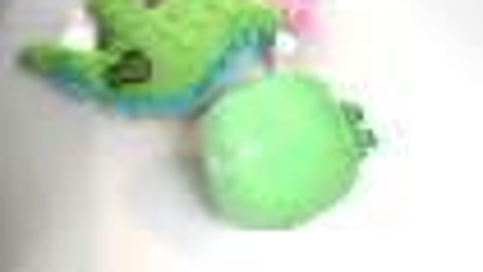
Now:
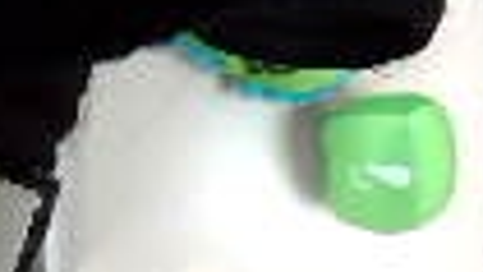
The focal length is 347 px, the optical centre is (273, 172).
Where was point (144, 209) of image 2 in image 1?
[43, 248]
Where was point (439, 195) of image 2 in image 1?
[327, 171]
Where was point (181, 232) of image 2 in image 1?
[80, 268]
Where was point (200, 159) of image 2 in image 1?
[89, 191]
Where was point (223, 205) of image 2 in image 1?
[117, 235]
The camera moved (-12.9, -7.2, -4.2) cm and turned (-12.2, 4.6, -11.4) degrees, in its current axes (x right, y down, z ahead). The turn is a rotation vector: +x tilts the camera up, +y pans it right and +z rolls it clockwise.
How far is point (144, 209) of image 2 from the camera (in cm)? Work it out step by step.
Match in image 1: (43, 248)
Lens distortion: too large to triangulate
Depth ≈ 32.6 cm
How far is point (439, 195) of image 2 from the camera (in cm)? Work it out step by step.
Match in image 1: (327, 171)
Lens distortion: too large to triangulate
Depth ≈ 30.4 cm
